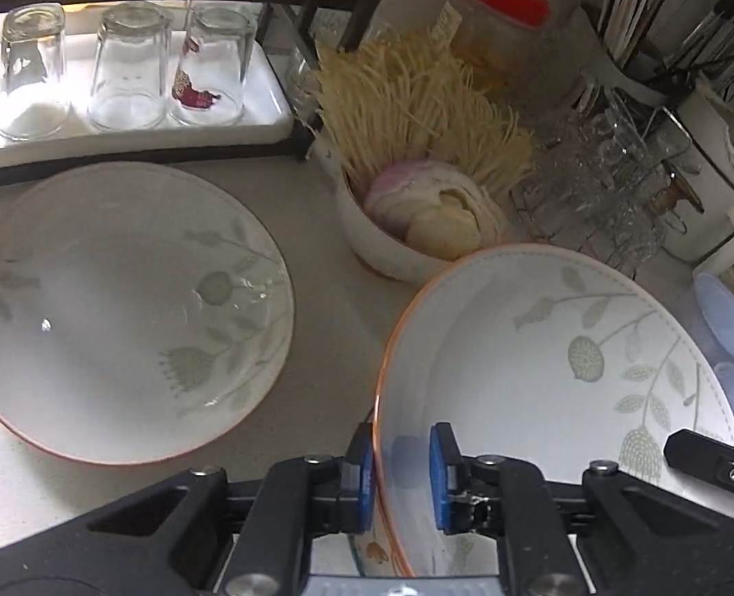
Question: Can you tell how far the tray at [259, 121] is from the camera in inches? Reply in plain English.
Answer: Somewhere near 14.7 inches.

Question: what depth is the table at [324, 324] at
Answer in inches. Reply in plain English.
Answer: It's about 12.6 inches away.

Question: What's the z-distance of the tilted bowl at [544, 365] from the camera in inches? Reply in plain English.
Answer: Maybe 8.2 inches.

